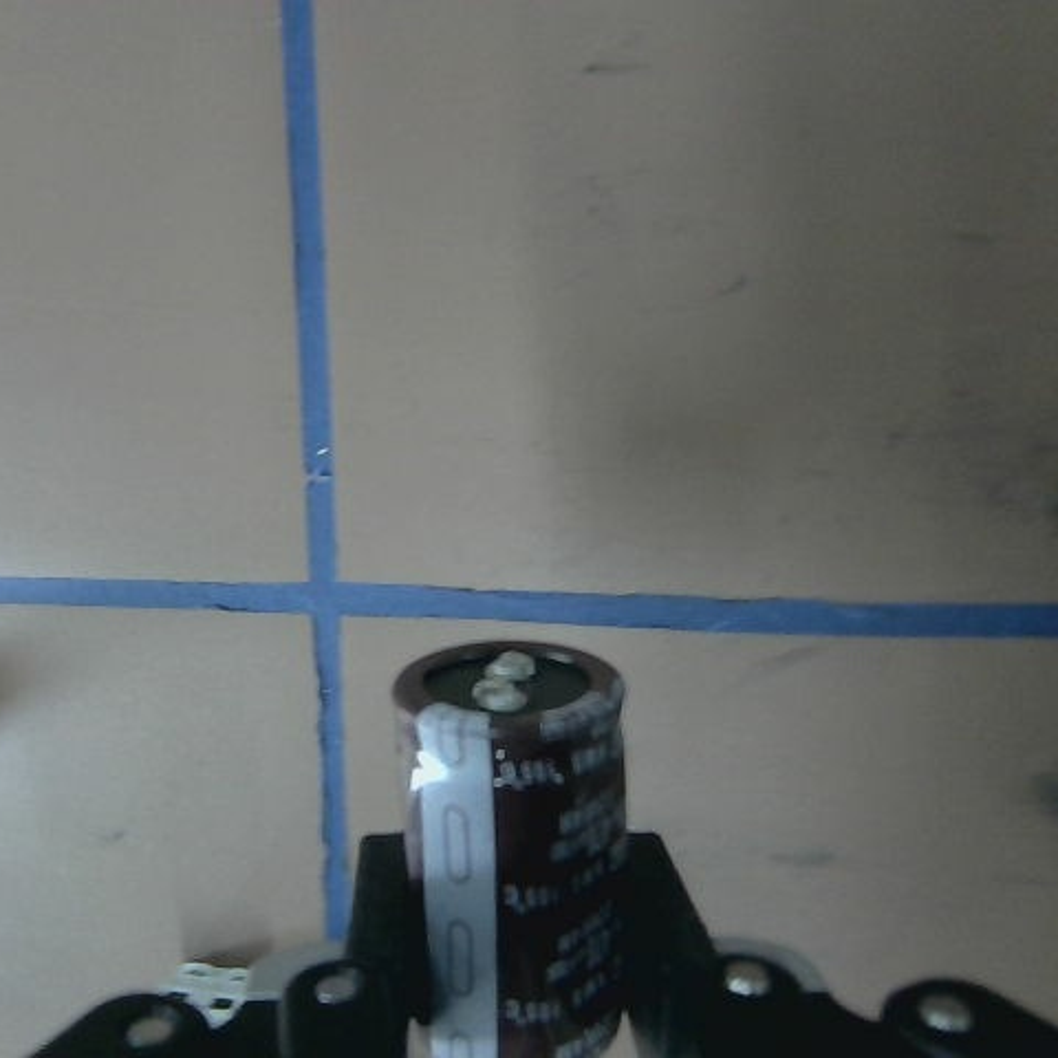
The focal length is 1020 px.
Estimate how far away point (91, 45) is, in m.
0.320
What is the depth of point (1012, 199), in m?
0.265
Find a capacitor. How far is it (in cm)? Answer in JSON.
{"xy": [508, 726], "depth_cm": 12.5}
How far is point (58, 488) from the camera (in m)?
0.350
